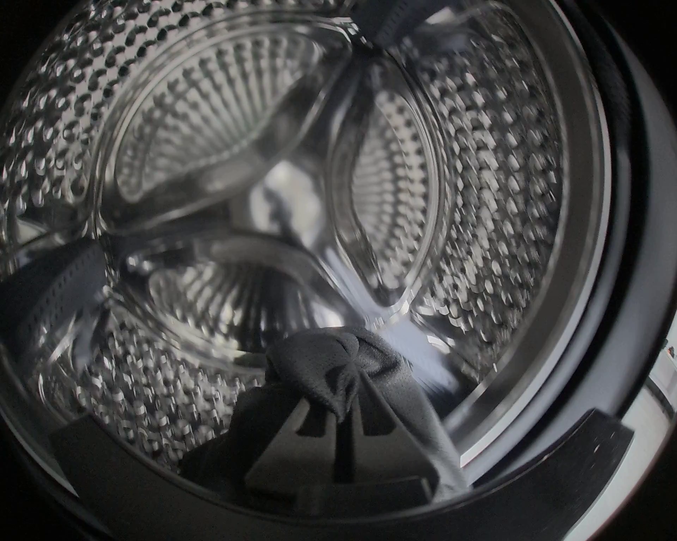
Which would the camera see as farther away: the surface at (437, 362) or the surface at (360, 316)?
the surface at (360, 316)

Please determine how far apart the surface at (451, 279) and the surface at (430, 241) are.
7.8 cm

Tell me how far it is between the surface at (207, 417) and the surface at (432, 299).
35.6 cm

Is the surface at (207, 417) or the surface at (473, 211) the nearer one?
the surface at (207, 417)

